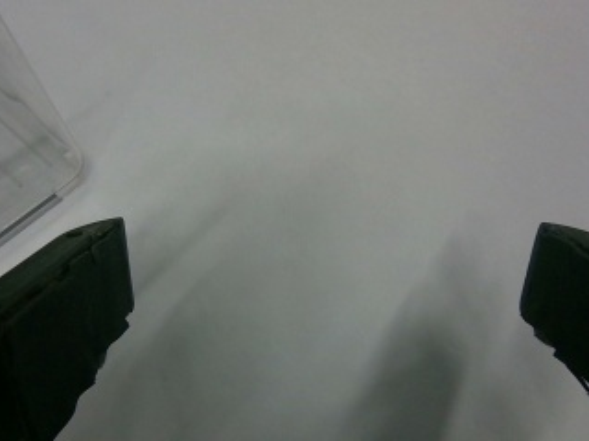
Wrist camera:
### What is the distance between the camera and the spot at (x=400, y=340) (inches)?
Around 4.4 inches.

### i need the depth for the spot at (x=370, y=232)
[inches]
The camera is 5.0 inches from the spot at (x=370, y=232).

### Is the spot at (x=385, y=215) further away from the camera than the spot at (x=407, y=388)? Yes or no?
yes

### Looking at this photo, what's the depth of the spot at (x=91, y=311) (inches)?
2.8 inches from the camera.

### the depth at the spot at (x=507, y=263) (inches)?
5.0 inches or so.

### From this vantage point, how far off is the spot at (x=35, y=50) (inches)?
Depth: 5.8 inches.

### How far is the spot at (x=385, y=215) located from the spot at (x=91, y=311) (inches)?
Somewhere around 3.5 inches.

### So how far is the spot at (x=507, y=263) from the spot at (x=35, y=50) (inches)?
Just about 7.2 inches.

